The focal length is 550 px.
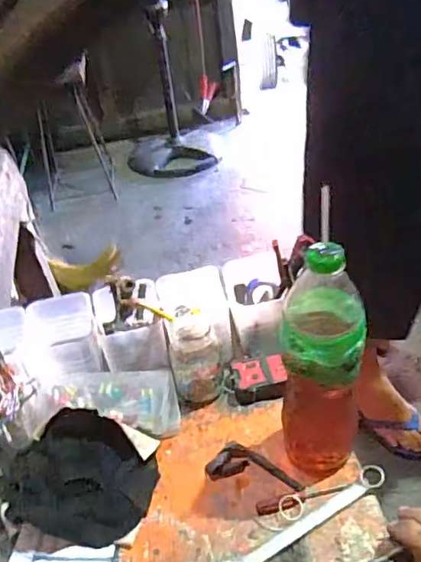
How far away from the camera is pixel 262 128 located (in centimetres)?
261.0

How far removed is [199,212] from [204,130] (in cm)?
68.6

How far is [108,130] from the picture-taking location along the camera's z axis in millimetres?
2615

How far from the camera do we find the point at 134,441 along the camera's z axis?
621mm

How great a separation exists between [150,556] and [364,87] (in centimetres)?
69.6

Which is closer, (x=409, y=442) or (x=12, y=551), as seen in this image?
(x=12, y=551)

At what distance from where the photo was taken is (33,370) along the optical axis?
0.699 meters

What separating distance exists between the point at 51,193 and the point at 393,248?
62.90 inches

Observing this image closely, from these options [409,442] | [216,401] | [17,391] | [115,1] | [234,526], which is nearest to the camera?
[234,526]

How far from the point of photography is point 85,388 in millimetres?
688

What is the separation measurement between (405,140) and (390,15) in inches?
6.95

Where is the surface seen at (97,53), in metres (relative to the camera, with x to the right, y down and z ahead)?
(-0.498, -0.997, 2.471)

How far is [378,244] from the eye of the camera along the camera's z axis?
929mm

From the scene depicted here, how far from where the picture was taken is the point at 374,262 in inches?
36.95

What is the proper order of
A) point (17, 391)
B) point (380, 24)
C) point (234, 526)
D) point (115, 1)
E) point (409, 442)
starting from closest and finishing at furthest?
point (234, 526) → point (17, 391) → point (380, 24) → point (409, 442) → point (115, 1)

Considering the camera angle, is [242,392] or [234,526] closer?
[234,526]

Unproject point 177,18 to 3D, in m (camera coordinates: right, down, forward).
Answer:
(-0.138, -1.096, 2.355)

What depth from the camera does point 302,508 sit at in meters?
0.569

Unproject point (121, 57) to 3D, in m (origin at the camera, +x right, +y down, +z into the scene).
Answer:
(-0.396, -0.996, 2.509)

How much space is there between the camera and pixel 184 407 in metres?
0.701

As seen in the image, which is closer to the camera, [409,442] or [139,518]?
[139,518]

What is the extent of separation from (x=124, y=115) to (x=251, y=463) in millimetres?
2292

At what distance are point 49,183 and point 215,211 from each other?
0.701 m
